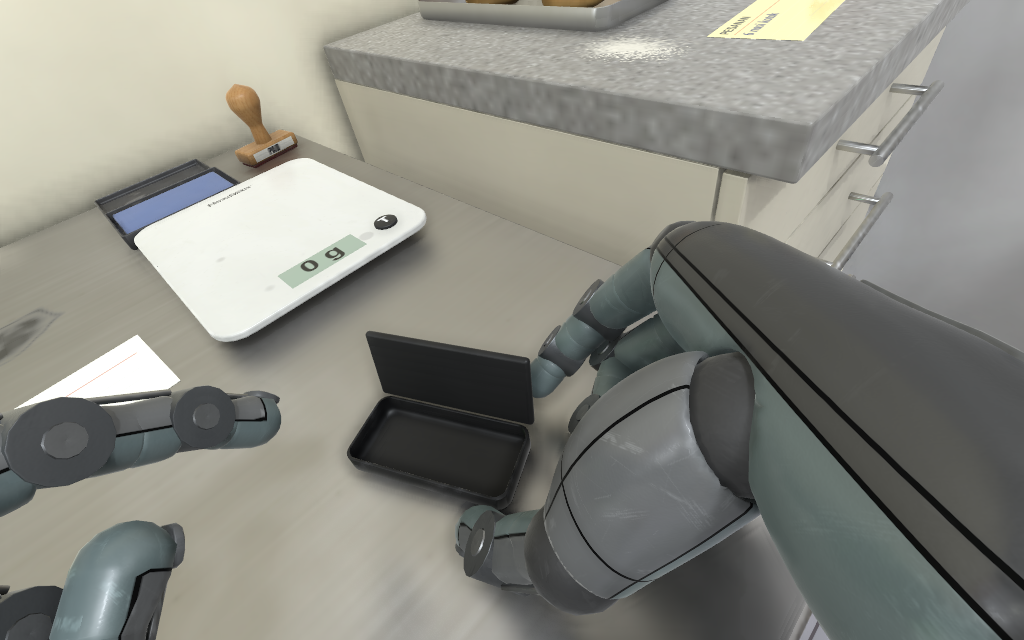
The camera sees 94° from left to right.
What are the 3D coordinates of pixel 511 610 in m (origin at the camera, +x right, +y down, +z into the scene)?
(0.000, 0.108, 0.177)

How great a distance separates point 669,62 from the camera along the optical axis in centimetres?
37.6

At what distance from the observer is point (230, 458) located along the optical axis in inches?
9.66

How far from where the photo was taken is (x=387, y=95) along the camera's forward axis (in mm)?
562

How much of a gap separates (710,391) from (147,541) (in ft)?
0.40

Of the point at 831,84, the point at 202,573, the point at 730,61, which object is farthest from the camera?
the point at 730,61

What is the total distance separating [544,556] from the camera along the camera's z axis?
4.28 inches

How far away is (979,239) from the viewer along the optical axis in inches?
32.57

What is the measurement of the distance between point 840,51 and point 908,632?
0.42 meters

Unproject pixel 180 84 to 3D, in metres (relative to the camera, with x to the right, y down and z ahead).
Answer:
(-0.364, -0.259, 0.522)

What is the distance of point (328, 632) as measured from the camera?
0.18 meters

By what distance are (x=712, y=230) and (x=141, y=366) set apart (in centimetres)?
35.0

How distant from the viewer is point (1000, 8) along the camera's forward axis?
26.06 inches

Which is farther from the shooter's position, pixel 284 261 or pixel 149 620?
pixel 284 261

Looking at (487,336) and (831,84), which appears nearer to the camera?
(487,336)

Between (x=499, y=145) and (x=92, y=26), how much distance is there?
406 mm

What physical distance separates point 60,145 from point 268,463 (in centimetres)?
47.3

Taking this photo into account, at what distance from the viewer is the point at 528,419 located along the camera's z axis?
21.8cm

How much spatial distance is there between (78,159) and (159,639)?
51.8 centimetres

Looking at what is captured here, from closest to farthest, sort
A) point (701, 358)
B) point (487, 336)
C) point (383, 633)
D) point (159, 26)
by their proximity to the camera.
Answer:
1. point (701, 358)
2. point (383, 633)
3. point (487, 336)
4. point (159, 26)

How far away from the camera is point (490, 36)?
1.691 feet

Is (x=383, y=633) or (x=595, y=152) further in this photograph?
(x=595, y=152)

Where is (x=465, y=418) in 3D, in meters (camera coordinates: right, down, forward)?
(-0.023, 0.048, 0.232)
